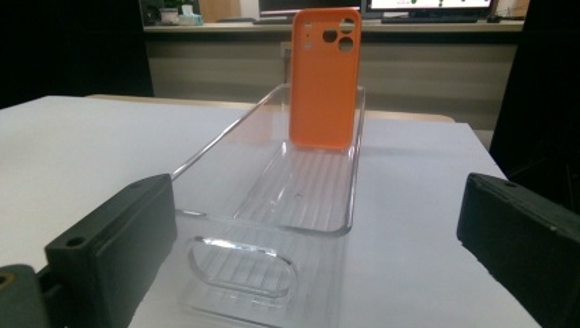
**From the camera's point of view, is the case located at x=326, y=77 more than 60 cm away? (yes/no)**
No.

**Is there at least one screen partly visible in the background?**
Yes, at the top.

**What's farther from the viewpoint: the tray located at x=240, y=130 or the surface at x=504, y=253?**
The tray located at x=240, y=130.

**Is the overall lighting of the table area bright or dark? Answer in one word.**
Bright

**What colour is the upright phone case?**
Orange

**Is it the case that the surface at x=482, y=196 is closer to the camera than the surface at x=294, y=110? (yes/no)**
Yes.

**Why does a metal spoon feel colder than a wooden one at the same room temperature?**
Metal conducts heat away from your hand faster than wood does.

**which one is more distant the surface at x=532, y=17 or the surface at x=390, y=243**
The surface at x=532, y=17.

